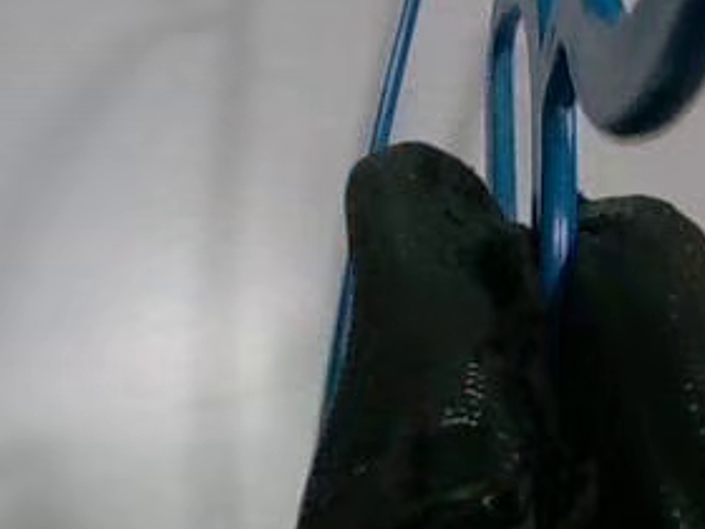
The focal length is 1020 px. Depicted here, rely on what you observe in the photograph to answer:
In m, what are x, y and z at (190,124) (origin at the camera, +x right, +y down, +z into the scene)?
(-0.034, -0.030, 0.220)

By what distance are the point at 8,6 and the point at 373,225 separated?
195 mm

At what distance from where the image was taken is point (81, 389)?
0.574ft

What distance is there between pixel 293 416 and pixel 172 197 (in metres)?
0.056

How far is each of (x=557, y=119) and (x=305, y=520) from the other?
0.041m

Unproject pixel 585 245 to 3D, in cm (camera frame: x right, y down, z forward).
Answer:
(1.8, -0.1, 7.8)

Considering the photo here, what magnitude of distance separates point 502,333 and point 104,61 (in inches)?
7.22

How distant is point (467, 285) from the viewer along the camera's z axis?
0.075 meters

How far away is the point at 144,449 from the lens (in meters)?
0.168

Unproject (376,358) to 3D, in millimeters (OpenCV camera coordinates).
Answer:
(2, 6, 70)

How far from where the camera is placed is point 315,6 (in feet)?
0.831

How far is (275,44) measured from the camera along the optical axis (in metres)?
0.242

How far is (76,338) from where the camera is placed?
0.181 m

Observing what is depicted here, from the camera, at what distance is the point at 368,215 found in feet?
0.277

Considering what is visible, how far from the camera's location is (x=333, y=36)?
24.4 centimetres

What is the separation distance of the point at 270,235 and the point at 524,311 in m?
0.126

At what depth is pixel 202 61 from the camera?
23.6cm
